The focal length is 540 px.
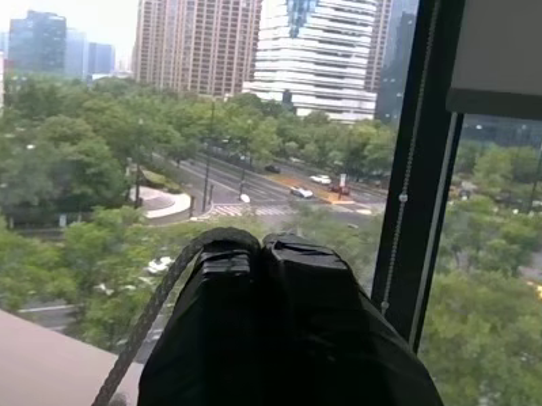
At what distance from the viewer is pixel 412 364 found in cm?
6.7

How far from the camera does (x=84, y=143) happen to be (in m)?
0.939

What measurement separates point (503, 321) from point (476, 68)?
37.2 cm

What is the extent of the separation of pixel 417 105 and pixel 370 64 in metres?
0.176

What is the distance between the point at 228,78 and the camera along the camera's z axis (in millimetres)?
873

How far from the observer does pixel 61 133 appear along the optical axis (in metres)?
0.943

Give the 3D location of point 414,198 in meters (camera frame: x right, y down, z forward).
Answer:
(0.170, -0.005, 0.692)

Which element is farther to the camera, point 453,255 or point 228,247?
point 453,255

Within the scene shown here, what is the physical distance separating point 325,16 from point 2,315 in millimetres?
719

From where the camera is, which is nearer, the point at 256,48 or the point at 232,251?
the point at 232,251

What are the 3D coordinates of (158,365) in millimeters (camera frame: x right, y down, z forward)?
(-14, 19, 64)

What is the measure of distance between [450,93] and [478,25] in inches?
2.71

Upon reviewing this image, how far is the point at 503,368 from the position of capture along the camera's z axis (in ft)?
2.579

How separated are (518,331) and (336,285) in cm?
78.4

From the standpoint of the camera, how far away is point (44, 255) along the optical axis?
0.975 metres

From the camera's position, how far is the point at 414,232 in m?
0.707

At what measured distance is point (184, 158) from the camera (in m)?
0.910

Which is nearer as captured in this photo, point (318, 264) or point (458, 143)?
point (318, 264)

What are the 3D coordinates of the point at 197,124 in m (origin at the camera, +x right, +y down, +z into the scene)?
(-0.126, -0.131, 0.899)

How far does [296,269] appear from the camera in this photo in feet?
0.261

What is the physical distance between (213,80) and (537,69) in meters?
0.481
